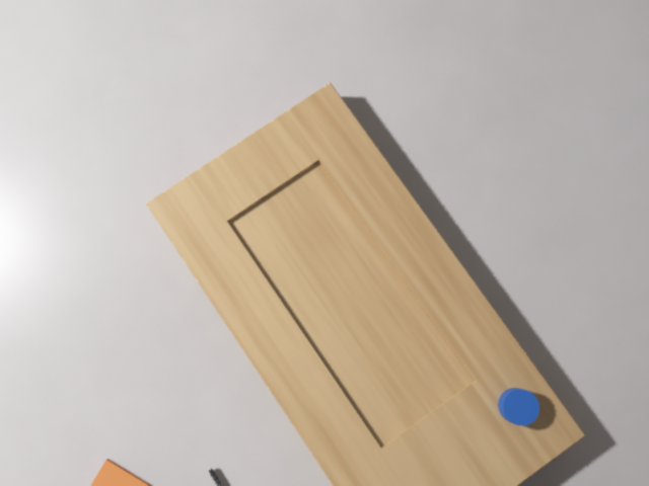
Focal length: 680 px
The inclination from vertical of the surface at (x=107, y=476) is 90°.
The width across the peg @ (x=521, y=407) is 1.5 cm.
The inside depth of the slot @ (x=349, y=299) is 0.3 cm.
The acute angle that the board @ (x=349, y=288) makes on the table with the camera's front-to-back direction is 34°.
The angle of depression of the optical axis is 82°.
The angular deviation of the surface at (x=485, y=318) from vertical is 90°.
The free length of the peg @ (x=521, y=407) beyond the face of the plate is 0.9 cm.
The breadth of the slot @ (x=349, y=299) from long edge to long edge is 4.9 cm.
